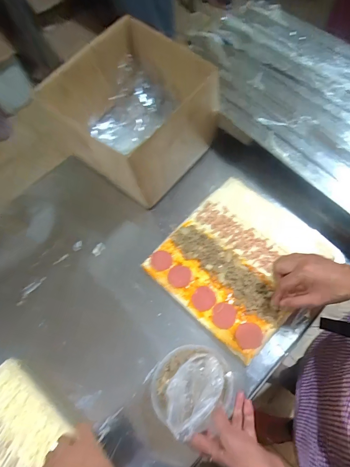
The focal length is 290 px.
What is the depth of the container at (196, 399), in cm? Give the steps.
Endpoints: (187, 345), (186, 441)
Actual size ≈ 13.3 cm
Apparent size = √((187 − 186)² + (441 − 345)²) = 96 px
Depth = focal length × actual size / apparent size = 290 × 13.3 / 96 = 40.2 cm
